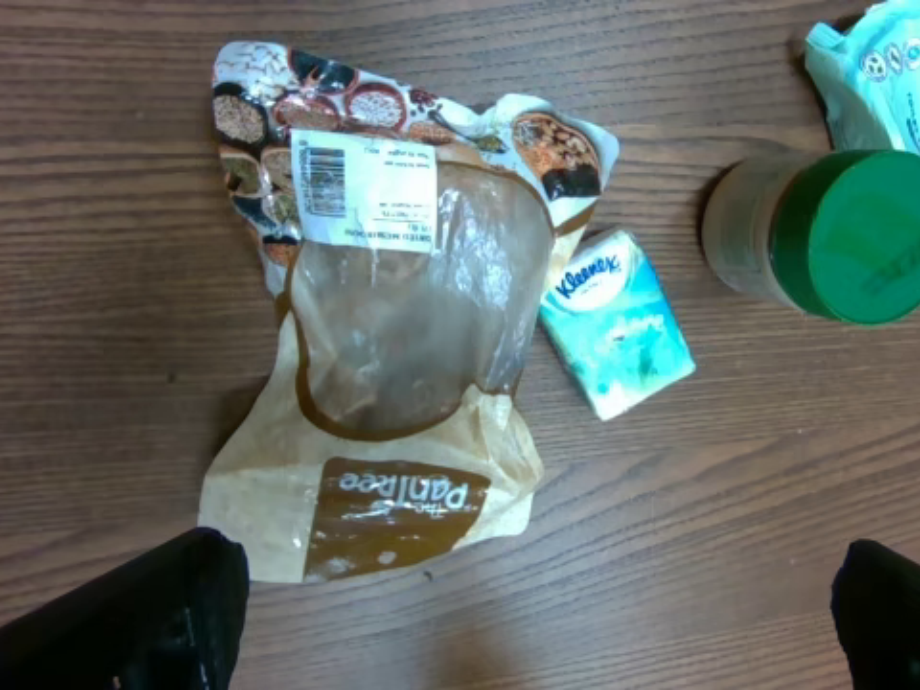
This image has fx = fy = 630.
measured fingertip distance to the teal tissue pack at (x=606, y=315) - 19 cm
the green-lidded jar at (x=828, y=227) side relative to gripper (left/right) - Right
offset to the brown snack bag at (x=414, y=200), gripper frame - 4 cm to the left, then 2 cm up, then 15 cm forward
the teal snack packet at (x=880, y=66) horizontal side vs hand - Right
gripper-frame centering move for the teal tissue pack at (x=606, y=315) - 3 cm to the right, then 4 cm down
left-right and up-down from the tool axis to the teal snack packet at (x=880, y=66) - 16 cm to the right, then 6 cm up
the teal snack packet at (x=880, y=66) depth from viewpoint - 28 cm
